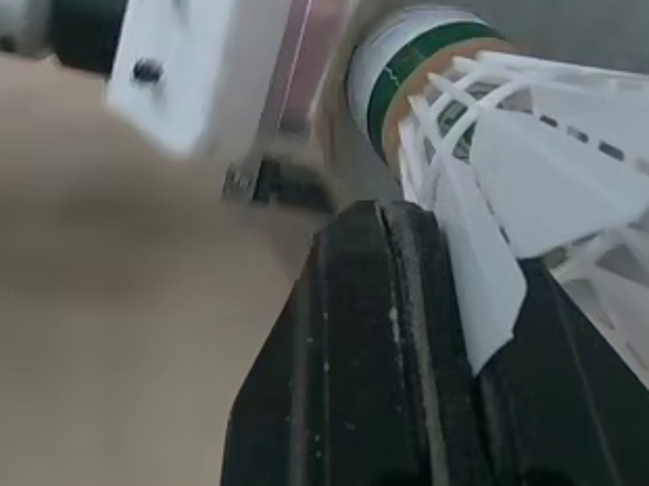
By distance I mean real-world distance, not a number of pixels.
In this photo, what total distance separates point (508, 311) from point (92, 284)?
0.655 feet

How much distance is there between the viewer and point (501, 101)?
10.2 cm

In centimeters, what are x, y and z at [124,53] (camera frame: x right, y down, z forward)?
(-4.5, -4.3, 18.3)

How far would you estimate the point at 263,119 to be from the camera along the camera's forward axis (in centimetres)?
18.2

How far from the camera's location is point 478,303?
69mm

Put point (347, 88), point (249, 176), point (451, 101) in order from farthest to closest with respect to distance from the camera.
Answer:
point (249, 176) → point (347, 88) → point (451, 101)

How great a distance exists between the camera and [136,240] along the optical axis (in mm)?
261

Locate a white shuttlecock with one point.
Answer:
(610, 188)

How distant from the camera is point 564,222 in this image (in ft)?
0.265

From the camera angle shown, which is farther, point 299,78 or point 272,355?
point 299,78

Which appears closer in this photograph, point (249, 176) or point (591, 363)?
point (591, 363)

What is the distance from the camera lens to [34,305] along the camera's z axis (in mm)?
244

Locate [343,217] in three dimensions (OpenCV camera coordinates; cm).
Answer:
(0.2, -0.3, 8.3)

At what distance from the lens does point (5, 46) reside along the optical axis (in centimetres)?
22.1

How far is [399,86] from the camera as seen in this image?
0.134m

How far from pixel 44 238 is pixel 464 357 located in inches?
8.64

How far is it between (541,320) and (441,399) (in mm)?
12
